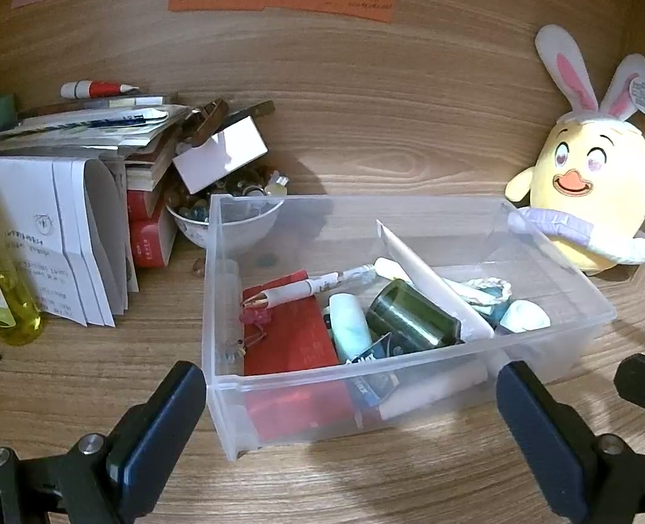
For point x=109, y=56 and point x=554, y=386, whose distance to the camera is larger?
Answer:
Point x=109, y=56.
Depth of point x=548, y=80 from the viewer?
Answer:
34.7 cm.
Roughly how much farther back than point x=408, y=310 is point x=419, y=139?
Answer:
14.7 cm.
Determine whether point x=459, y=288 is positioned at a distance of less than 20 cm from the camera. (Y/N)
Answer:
N.
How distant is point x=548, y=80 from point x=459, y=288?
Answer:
29.5 cm.
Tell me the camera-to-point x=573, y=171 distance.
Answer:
31.2 cm.
